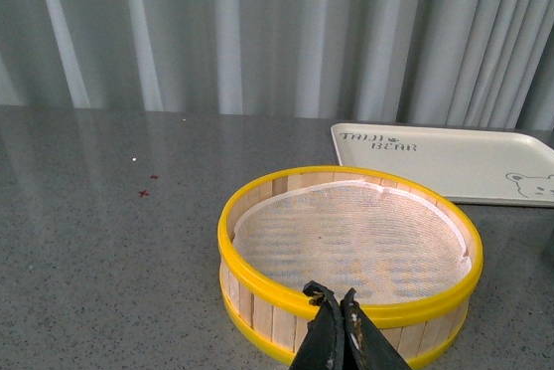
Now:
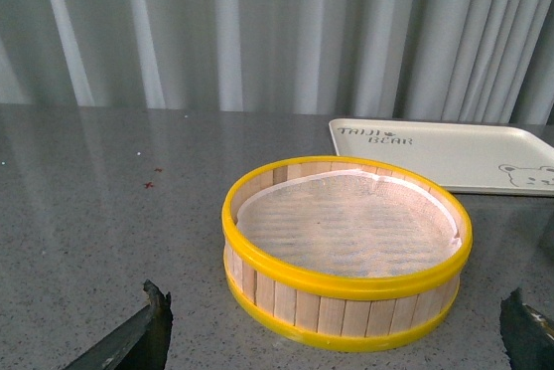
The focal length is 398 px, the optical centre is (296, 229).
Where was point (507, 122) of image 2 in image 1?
[514, 128]
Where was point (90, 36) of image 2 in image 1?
[86, 36]
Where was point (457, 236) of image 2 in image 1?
[466, 254]
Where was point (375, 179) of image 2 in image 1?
[379, 190]
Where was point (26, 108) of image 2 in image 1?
[19, 110]
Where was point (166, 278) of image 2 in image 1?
[158, 297]
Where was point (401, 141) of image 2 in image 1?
[405, 147]
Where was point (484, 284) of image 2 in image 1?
[494, 304]
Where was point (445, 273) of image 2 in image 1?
[455, 298]
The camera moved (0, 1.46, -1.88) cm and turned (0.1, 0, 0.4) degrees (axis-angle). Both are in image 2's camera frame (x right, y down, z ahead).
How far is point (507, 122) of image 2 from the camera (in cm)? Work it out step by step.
Match in image 1: (514, 128)
Lens distortion: small
Corrected for the turn = (514, 128) rotated by (-0.1, 0, -0.4) degrees = (513, 127)
Disparity in x = 513 - 507 = 6 px, too small to triangulate
Estimated depth ≈ 81.0 cm
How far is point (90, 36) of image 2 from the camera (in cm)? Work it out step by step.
Match in image 1: (86, 36)
Lens distortion: small
Corrected for the turn = (86, 36) rotated by (-0.1, 0, -0.4) degrees = (85, 38)
Disparity in x = 85 - 90 = -5 px, too small to triangulate
Estimated depth ≈ 71.2 cm
